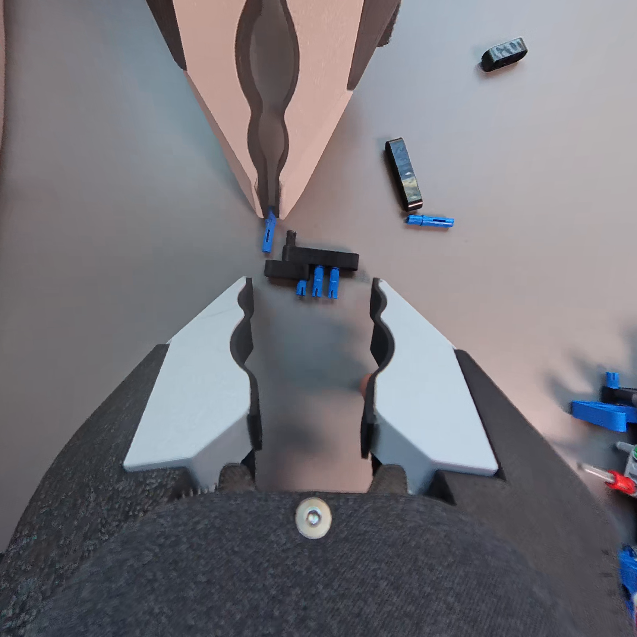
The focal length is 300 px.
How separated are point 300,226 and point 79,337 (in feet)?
0.412

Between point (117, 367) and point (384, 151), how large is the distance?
180 millimetres

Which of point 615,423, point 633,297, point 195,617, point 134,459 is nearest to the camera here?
point 195,617

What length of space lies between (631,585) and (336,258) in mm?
189

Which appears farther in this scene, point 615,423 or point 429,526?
point 615,423

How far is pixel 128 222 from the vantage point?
15.4 cm

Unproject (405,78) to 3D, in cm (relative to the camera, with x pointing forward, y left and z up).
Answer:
(16.3, -4.8, 13.4)

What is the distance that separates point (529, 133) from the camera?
0.538ft

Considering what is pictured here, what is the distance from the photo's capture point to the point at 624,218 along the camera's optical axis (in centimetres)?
16.4

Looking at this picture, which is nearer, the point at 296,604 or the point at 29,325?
the point at 296,604

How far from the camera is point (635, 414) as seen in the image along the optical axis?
151 mm

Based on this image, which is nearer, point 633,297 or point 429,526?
point 429,526

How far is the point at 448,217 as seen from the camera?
0.527 feet

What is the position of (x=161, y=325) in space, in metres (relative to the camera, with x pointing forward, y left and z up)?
(0.152, 0.080, -0.003)

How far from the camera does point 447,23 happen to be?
0.540 feet

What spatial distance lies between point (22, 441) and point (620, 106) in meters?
0.362

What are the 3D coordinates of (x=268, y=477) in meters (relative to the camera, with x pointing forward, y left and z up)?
(0.152, 0.025, -0.078)

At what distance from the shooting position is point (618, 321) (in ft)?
0.530

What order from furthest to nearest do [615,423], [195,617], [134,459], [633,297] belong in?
1. [633,297]
2. [615,423]
3. [134,459]
4. [195,617]

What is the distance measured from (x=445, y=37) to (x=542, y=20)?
58 mm

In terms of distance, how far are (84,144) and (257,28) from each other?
0.373 feet

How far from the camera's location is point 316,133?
116 millimetres

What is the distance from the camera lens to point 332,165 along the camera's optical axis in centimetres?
15.9
